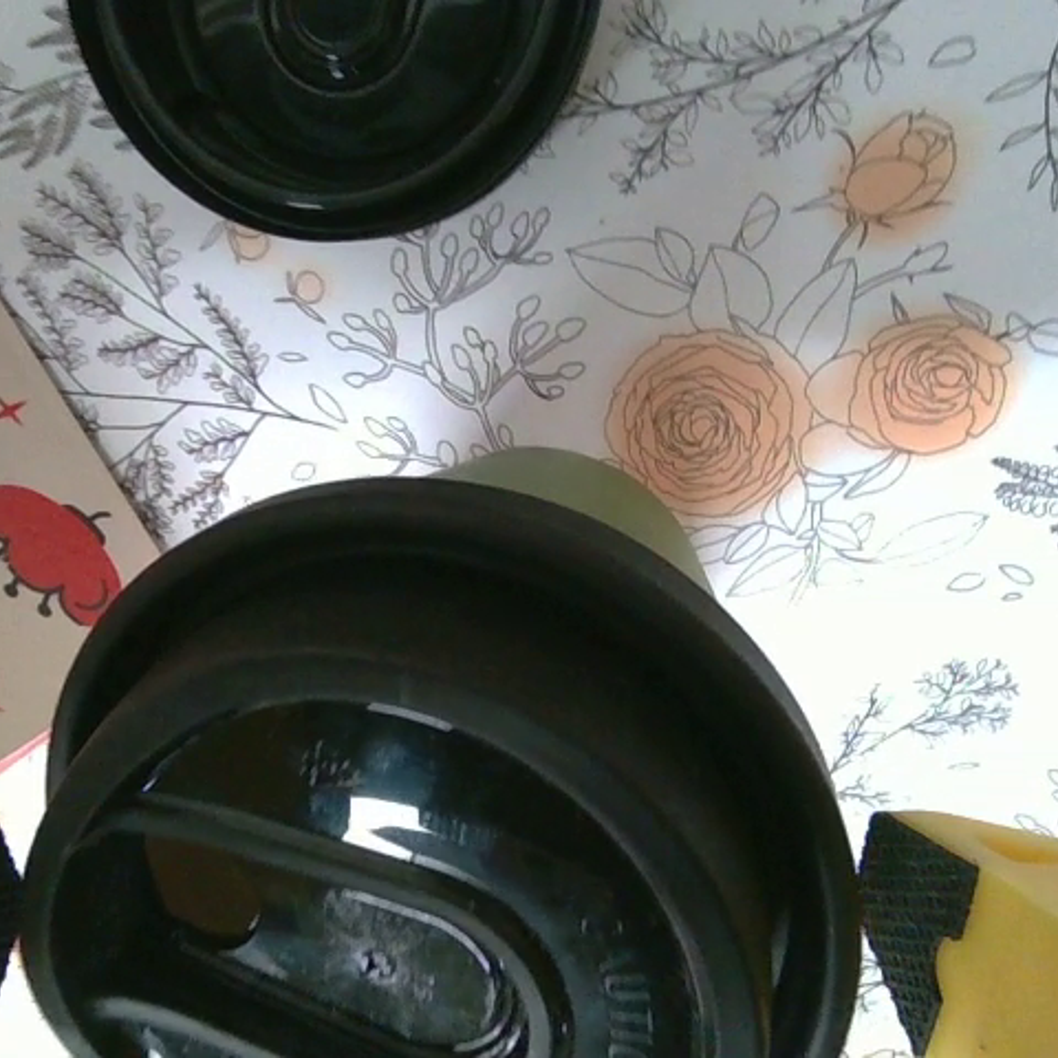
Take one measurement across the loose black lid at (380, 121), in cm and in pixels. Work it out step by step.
Actual size ≈ 7.6 cm
Opposite edges: (115, 121), (554, 121)
Size in the image = 554 − 115 = 439 px
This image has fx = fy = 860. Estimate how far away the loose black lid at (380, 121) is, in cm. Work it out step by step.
Depth = focal length × actual size ÷ size in the image = 860 × 7.6 ÷ 439 = 14.9 cm
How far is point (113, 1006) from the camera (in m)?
0.099
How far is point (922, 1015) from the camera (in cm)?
8.4
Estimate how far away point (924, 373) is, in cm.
16.2
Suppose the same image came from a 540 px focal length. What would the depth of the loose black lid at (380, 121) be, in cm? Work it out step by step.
Depth = focal length × actual size ÷ size in the image = 540 × 7.6 ÷ 439 = 9.3 cm
